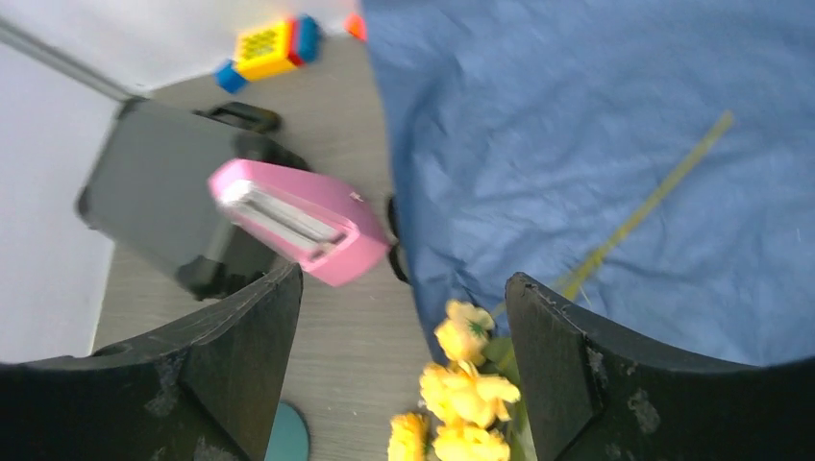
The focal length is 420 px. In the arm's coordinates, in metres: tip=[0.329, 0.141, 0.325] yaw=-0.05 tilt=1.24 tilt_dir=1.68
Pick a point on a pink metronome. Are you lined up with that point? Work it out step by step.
Pink metronome: pixel (295, 206)
Going straight down, the gripper lands at: (534, 339)
Gap right in the picture ≈ -0.194 m
Gap up in the picture ≈ 0.120 m
Picture right, in the arm's axes = (cos(yaw), sin(yaw)) = (cos(-0.05), sin(-0.05)) = (0.999, -0.050)
Picture up, in the arm's axes = (-sin(yaw), cos(yaw)) = (0.050, 0.999)
Move = gap right · picture right + gap up · picture up = -0.194 · (0.999, -0.050) + 0.120 · (0.050, 0.999) = (-0.188, 0.130) m
Target = tip + move = (0.329, 0.141) + (-0.188, 0.130) = (0.141, 0.271) m
Distance to move = √((-0.188)² + 0.130²) = 0.229 m
Lined up (within 0.02 m)? 0.229 ≥ 0.02, so no
